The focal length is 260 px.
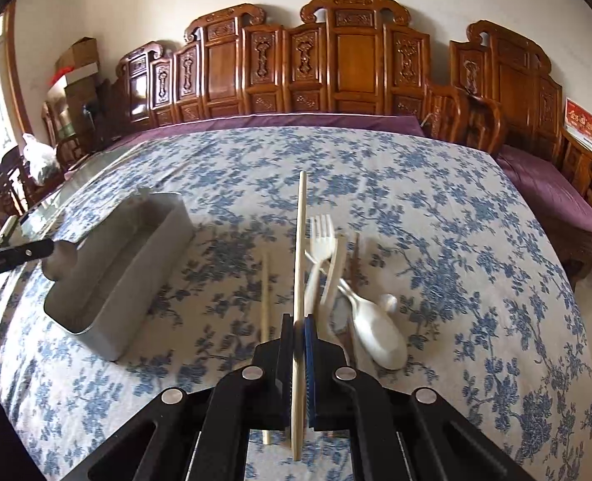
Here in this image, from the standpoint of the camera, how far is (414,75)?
36.04 inches

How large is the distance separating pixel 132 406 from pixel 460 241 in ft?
1.275

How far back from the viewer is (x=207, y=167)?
0.472 m

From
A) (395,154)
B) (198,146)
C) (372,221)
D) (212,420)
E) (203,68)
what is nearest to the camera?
(212,420)

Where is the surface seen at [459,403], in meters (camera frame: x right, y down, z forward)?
(0.127, 0.123, 0.139)

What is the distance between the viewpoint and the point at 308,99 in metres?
1.122

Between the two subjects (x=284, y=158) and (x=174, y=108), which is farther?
(x=174, y=108)

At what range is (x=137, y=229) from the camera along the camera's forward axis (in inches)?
13.10

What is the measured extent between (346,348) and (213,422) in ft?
0.514

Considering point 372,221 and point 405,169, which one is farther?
point 405,169

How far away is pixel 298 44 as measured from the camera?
0.995 metres

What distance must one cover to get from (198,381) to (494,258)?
34.1 cm

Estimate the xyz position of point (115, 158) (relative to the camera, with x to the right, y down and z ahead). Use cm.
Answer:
(-60.4, -28.7, 67.6)

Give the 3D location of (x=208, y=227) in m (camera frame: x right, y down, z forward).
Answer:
(-0.114, -0.018, 0.325)

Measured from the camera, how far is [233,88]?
46.59 inches

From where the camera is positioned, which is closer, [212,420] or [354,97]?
[212,420]

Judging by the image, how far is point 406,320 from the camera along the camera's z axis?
7.99 inches

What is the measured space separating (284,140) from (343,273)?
0.389m

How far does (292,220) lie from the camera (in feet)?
1.047

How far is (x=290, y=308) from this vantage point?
225 millimetres

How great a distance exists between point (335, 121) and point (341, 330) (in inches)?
37.93

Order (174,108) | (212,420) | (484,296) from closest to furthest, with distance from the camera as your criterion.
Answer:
(212,420), (484,296), (174,108)

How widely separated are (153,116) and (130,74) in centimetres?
44.7
